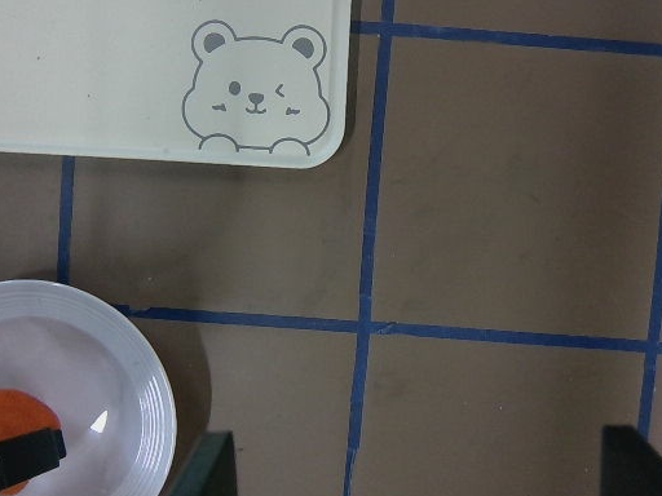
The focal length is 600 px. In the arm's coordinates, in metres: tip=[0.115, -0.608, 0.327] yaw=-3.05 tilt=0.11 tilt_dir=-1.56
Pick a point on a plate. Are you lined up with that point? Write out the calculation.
Plate: at (40, 339)
Where the gripper would land: (383, 295)
Error right in the image ≈ -0.270 m
Error up in the image ≈ -0.026 m
Image right, in the arm's axes = (cos(yaw), sin(yaw)) = (cos(-3.05), sin(-3.05)) = (-0.996, -0.091)
Image up, in the arm's axes = (-sin(yaw), cos(yaw)) = (0.091, -0.996)
Move = error right × image right + error up × image up = -0.270 × (-0.996, -0.091) + (-0.026) × (0.091, -0.996) = (0.267, 0.050) m
New position = tip + move = (0.115, -0.608) + (0.267, 0.050) = (0.382, -0.558) m
Length of the move = √(0.267² + 0.050²) = 0.272 m
Lined up (within 0.02 m)? 0.272 ≥ 0.02, so no
